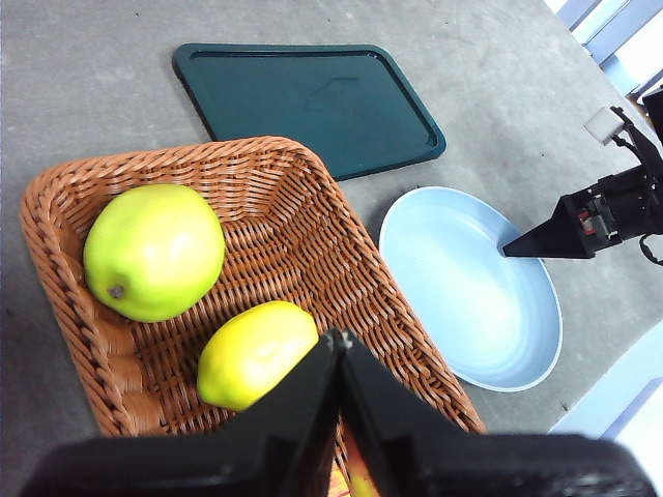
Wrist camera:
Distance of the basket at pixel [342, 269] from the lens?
13.5 inches
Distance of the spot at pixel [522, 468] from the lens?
2.0 inches
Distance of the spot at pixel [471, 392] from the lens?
15.4 inches
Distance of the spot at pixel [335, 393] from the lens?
4.3 inches
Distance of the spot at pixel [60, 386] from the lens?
10.4 inches
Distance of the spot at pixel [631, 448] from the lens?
17.5 inches
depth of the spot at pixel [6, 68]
13.5 inches
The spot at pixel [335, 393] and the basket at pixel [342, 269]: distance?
9.2 inches
